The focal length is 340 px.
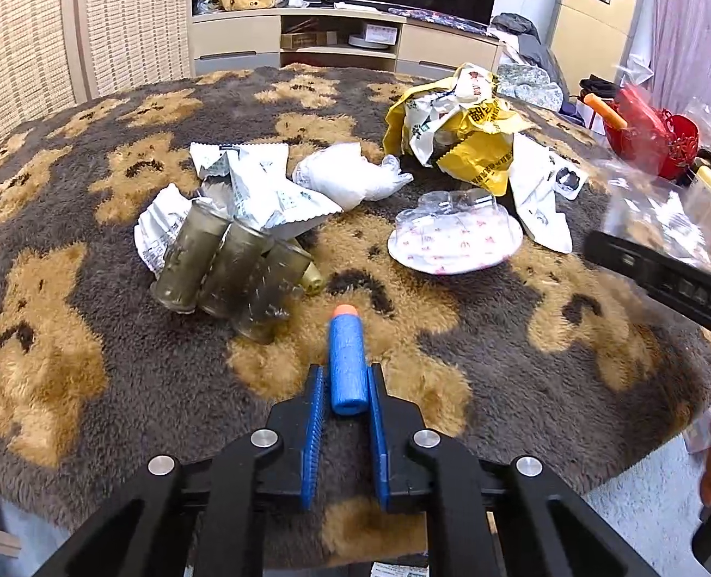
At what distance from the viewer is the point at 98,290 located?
0.435 feet

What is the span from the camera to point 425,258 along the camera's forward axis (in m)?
0.150

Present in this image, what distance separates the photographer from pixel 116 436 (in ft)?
0.305

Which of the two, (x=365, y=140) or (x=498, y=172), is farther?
(x=365, y=140)

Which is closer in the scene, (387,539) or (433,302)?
(387,539)

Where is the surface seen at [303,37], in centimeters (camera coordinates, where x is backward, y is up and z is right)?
(-115.2, 110.1, -21.9)

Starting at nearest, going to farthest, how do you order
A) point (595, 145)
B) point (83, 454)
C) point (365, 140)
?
point (83, 454) < point (365, 140) < point (595, 145)

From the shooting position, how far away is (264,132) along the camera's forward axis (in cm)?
25.2

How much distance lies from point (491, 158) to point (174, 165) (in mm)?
219

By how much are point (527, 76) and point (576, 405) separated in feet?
5.884

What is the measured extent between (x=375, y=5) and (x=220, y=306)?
1.806m

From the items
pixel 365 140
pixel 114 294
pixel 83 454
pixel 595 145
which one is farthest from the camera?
pixel 595 145

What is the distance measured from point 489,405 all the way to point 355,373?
0.058 meters

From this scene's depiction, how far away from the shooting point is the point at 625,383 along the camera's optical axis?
13.1 cm

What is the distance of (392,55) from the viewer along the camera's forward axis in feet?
3.960

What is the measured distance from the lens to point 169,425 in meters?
0.101

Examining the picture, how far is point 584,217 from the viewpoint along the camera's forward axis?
0.752 feet

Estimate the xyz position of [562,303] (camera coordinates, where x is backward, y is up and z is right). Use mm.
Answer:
(-161, -8, 115)

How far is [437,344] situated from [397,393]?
0.098 ft

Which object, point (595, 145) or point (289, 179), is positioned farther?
point (595, 145)

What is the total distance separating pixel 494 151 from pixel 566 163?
0.123 meters

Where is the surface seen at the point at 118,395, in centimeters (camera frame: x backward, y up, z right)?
(-10.3, -4.2, -9.3)

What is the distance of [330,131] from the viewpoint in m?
0.260
